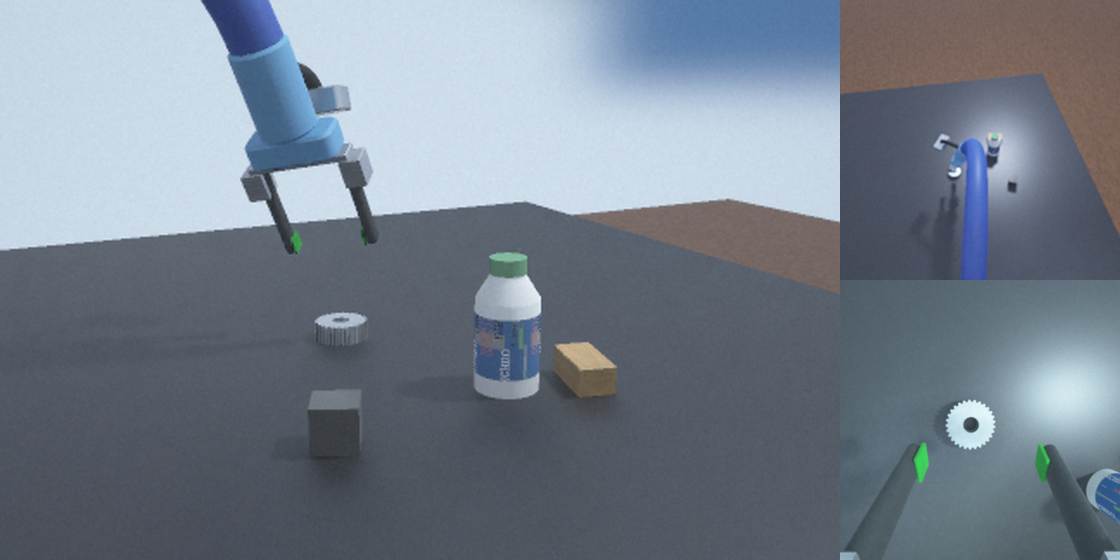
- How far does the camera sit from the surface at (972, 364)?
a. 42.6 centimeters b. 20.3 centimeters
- b
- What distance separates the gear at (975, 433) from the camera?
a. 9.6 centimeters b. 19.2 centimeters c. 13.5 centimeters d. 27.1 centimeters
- b
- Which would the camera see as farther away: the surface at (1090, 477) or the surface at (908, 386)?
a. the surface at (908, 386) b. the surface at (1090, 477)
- b
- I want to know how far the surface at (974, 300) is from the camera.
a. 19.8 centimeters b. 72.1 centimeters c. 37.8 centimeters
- a
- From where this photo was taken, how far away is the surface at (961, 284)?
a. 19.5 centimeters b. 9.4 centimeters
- a
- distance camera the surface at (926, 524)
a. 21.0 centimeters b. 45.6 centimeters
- a
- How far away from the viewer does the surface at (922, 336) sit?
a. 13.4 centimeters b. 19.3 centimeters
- b
